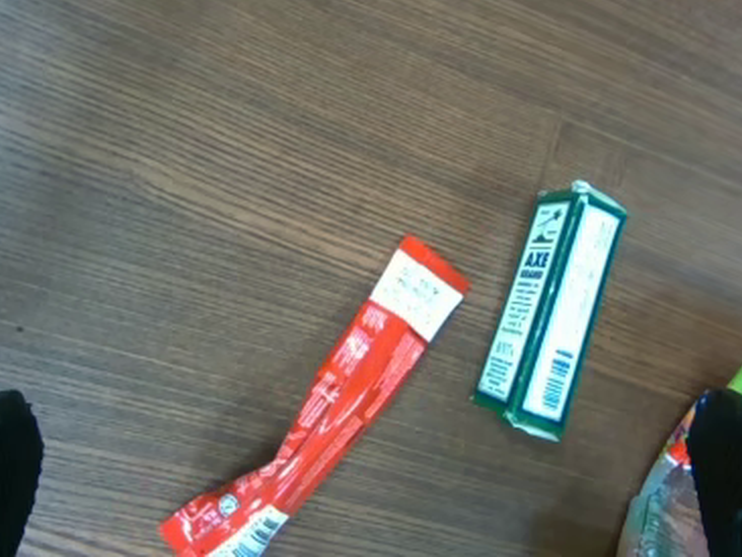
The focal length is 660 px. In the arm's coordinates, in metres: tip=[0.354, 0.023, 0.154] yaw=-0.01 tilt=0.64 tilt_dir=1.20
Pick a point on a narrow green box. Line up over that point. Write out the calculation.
Narrow green box: at (562, 272)
Spot straight below the gripper: (252, 337)
Gap right in the image ≈ 0.117 m
Gap up in the image ≈ 0.027 m
Image right, in the arm's axes = (cos(yaw), sin(yaw)) = (cos(-0.01), sin(-0.01)) = (1.000, -0.010)
Image up, in the arm's axes = (-sin(yaw), cos(yaw)) = (0.010, 1.000)
Move = gap right × image right + gap up × image up = 0.117 × (1.000, -0.010) + 0.027 × (0.010, 1.000) = (0.117, 0.026) m
Target = tip + move = (0.354, 0.023) + (0.117, 0.026) = (0.471, 0.049) m
Length of the move = √(0.117² + 0.026²) = 0.120 m
Lined up before the move (within 0.02 m)? 0.120 ≥ 0.02, so no
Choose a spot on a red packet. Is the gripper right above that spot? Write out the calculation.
Red packet: at (230, 519)
Spot straight below the gripper: (252, 337)
Gap right in the image ≈ -0.007 m
Gap up in the image ≈ -0.064 m
Image right, in the arm's axes = (cos(yaw), sin(yaw)) = (cos(-0.01), sin(-0.01)) = (1.000, -0.010)
Image up, in the arm's axes = (-sin(yaw), cos(yaw)) = (0.010, 1.000)
Move = gap right × image right + gap up × image up = -0.007 × (1.000, -0.010) + (-0.064) × (0.010, 1.000) = (-0.008, -0.064) m
Target = tip + move = (0.354, 0.023) + (-0.008, -0.064) = (0.346, -0.041) m
Length of the move = √((-0.008)² + (-0.064)²) = 0.064 m
Lined up (within 0.02 m)? 0.064 ≥ 0.02, so no
